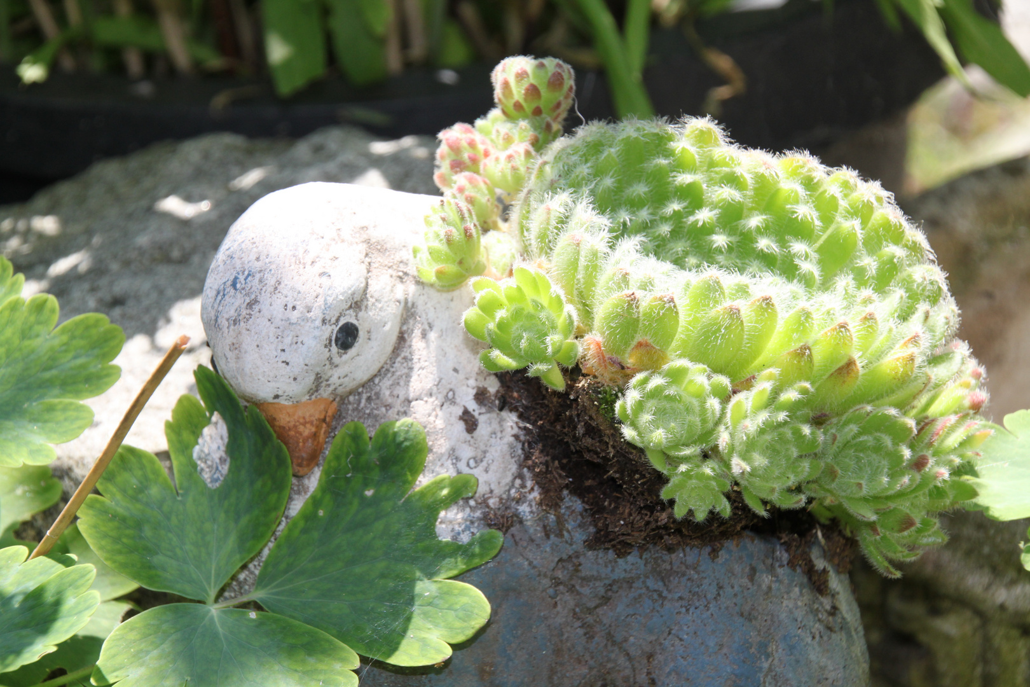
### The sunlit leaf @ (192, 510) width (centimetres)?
4.3 cm

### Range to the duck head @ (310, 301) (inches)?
9.3 in

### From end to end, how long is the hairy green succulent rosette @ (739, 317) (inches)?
4.9 in

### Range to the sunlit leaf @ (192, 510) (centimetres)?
24.9 cm

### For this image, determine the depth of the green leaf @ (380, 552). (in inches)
9.5 in

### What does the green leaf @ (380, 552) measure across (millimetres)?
49 mm

